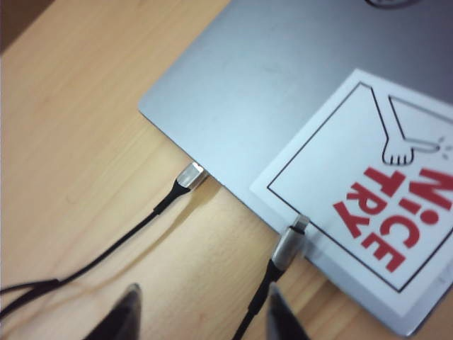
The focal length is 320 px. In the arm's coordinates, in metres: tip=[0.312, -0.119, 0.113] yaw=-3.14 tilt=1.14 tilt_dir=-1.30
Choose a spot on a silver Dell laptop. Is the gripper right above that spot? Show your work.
Silver Dell laptop: at (263, 91)
Spot straight below the gripper: (297, 331)
Gap right in the image ≈ 0.001 m
Gap up in the image ≈ 0.133 m
Image right, in the arm's axes = (cos(yaw), sin(yaw)) = (cos(-3.14), sin(-3.14)) = (-1.000, -0.002)
Image up, in the arm's axes = (-sin(yaw), cos(yaw)) = (0.002, -1.000)
Move = gap right × image right + gap up × image up = 0.001 × (-1.000, -0.002) + 0.133 × (0.002, -1.000) = (-0.001, -0.133) m
New position = tip + move = (0.312, -0.119) + (-0.001, -0.133) = (0.311, -0.252) m
Distance to move = √((-0.001)² + (-0.133)²) = 0.133 m
Lined up (within 0.02 m)? 0.133 ≥ 0.02, so no
